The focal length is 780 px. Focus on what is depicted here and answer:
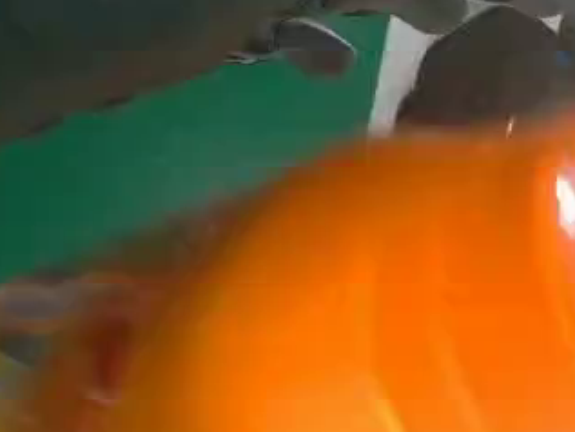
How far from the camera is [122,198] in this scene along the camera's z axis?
62.5 cm

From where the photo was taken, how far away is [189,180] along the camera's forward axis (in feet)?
2.25

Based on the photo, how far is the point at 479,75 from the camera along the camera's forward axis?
3.127 ft

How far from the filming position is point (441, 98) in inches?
38.08

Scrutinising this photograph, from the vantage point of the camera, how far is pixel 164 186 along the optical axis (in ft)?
2.17

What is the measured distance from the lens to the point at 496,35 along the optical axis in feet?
3.20
